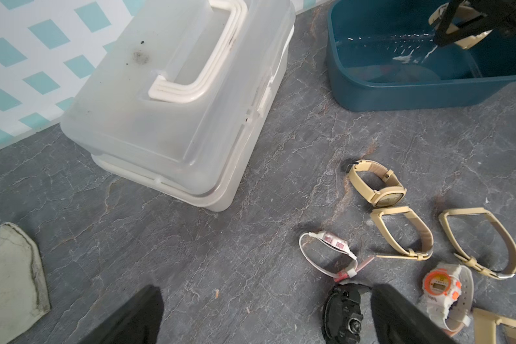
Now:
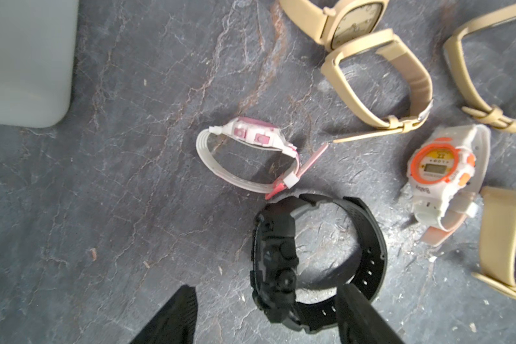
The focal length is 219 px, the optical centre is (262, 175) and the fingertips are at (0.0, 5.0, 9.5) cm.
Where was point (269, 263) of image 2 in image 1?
[347, 313]
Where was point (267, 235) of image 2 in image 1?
[344, 298]
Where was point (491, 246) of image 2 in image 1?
out of view
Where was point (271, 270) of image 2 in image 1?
[348, 318]
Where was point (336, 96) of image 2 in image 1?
[377, 230]
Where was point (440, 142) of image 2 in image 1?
[440, 271]
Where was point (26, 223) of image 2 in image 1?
[183, 263]
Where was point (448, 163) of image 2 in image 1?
[446, 284]
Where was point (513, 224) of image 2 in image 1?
[491, 334]
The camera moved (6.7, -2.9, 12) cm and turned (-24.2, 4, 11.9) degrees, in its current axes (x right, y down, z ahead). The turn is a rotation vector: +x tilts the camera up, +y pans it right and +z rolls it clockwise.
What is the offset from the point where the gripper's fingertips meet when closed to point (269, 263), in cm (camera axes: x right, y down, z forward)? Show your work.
Same point in image 1: (347, 313)
Lens distortion: small, but non-square pixels can throw off triangulation
Estimated depth: about 10.3 cm
Right of the camera: about 0.3 cm
Down from the camera: about 3.9 cm
From the fingertips = (right, down, depth) - fingertips = (0.3, 3.9, 10.3) - (0.0, 5.0, 9.5) = (0.3, -1.1, 0.8) cm
If I closed now, would that point be between the fingertips? maybe
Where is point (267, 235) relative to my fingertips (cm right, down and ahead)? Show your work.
Same point in image 1: (344, 298)
Lens distortion: small
Corrected for the turn = (344, 298) rotated by (24.2, -4, -11.9) degrees = (330, 179)
Disparity in x = 330 - 267 = 63 px
Pixels from centre = 330 - 262 = 68 px
Depth = (focal length * move right - pixels from centre * move ahead) / disparity = (219 * 6.7 - 68 * 12) / 63 = (1467.3 - 816) / 63 = 651.3 / 63 = 10.3 cm
Right of the camera: about 0.2 cm
Down from the camera: about 2.7 cm
From the fingertips = (right, down, depth) - fingertips = (0.2, 2.7, 10.3) - (0.0, 5.0, 9.5) = (0.2, -2.3, 0.8) cm
If I closed now, would that point be between the fingertips? no
